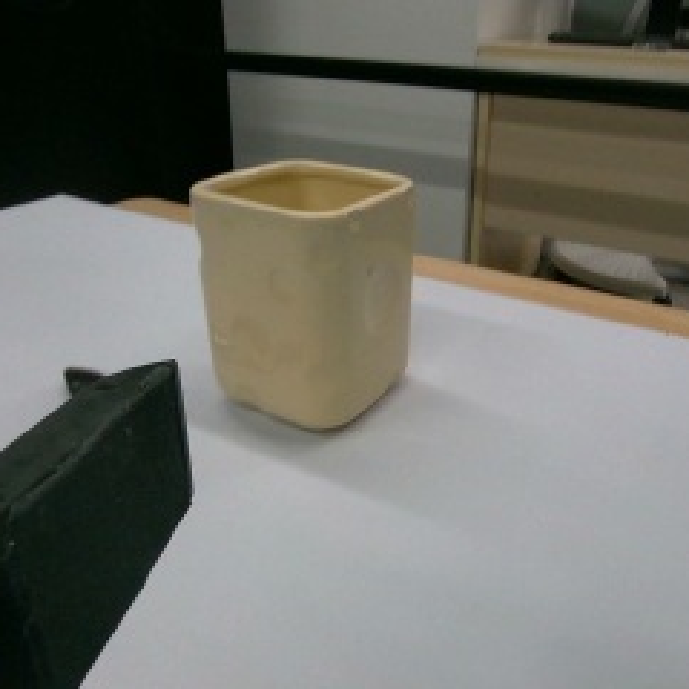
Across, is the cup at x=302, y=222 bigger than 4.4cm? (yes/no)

Yes

